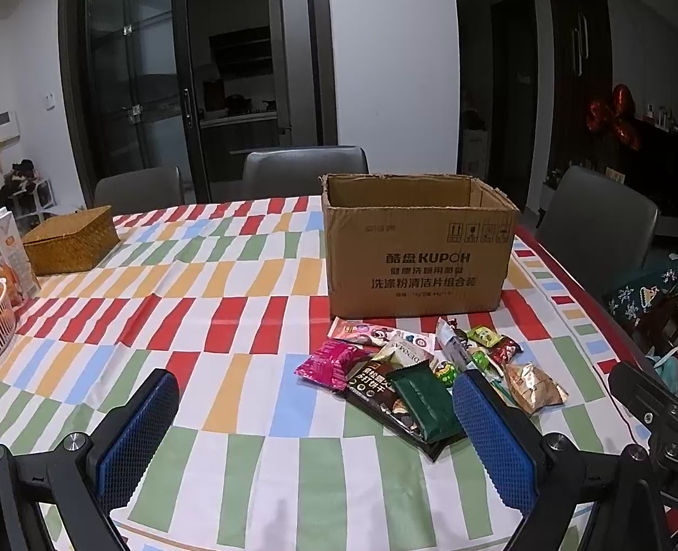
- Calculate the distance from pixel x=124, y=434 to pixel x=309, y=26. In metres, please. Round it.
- Approx. 1.72 m.
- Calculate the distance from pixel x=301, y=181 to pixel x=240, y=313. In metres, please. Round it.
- Approx. 0.59 m.
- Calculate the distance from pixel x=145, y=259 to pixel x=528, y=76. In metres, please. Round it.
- Approx. 3.23 m.
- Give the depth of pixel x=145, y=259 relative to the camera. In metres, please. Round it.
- Approx. 0.59 m.
